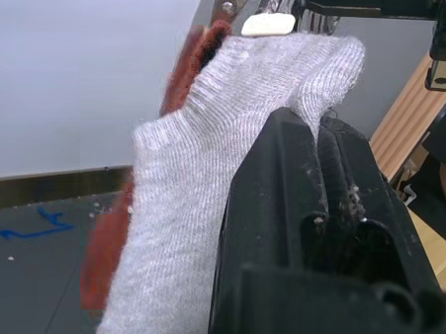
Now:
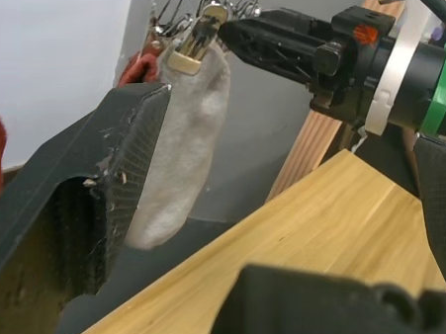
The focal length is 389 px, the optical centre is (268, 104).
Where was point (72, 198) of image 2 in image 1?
on the gripper
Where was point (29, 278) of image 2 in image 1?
on the gripper
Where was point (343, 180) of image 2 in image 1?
hidden
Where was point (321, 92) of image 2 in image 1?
moved
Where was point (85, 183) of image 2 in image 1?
on the gripper
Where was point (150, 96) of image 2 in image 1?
on the gripper
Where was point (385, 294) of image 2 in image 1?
on the gripper
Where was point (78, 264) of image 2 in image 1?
on the gripper
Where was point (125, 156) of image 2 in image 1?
on the gripper
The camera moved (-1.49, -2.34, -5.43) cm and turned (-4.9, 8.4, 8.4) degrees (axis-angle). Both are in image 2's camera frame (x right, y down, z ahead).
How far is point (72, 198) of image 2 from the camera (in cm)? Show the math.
Match in image 1: it moves with the camera, so can't triangulate
Depth: about 6.3 cm
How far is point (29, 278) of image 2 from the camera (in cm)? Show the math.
Match in image 1: it moves with the camera, so can't triangulate
Depth: about 6.1 cm
